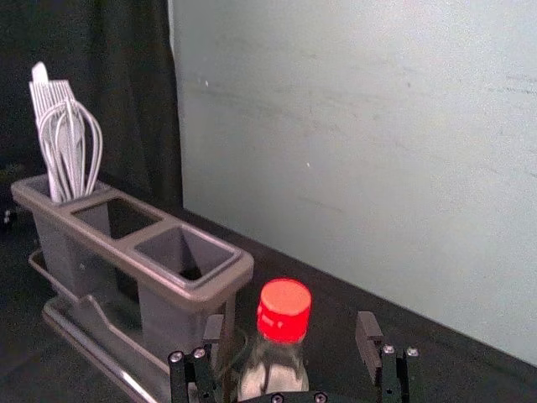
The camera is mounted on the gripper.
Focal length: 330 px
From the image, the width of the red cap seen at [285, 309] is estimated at 1 inch.
